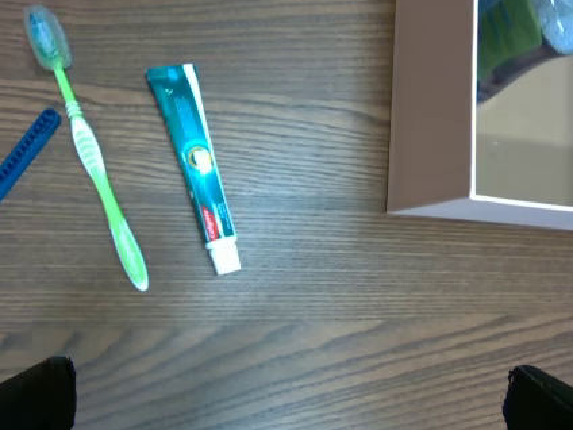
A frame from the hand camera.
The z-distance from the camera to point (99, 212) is 11in.
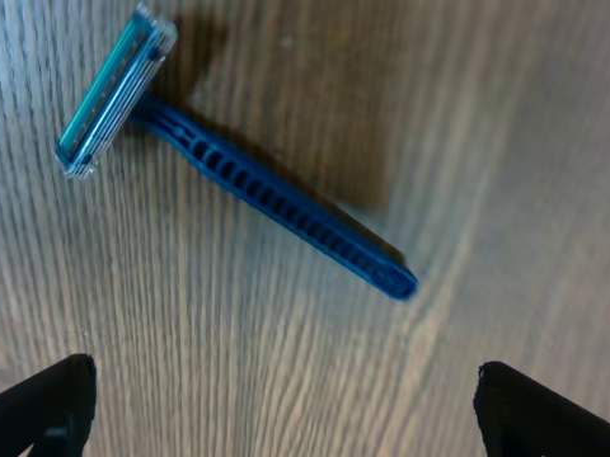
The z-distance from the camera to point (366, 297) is 6in.
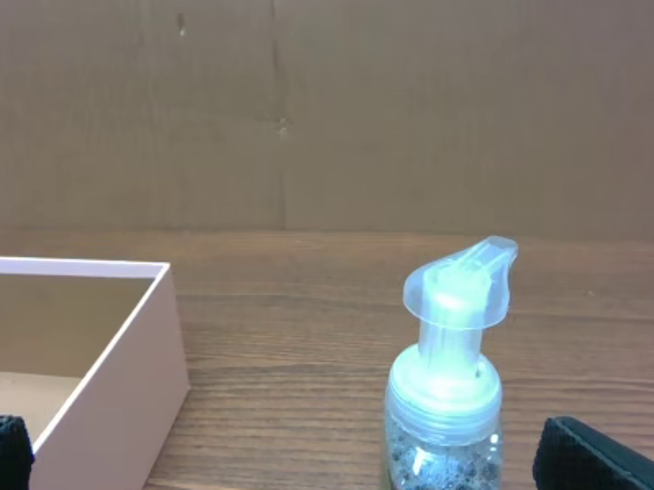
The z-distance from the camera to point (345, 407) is 15in.
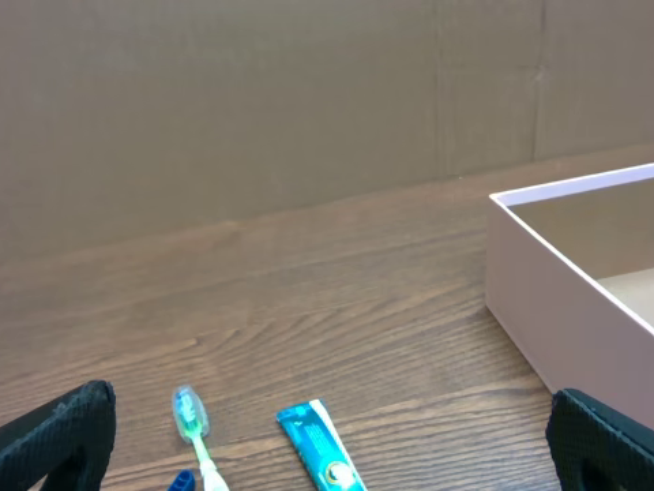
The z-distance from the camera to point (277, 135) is 22in.
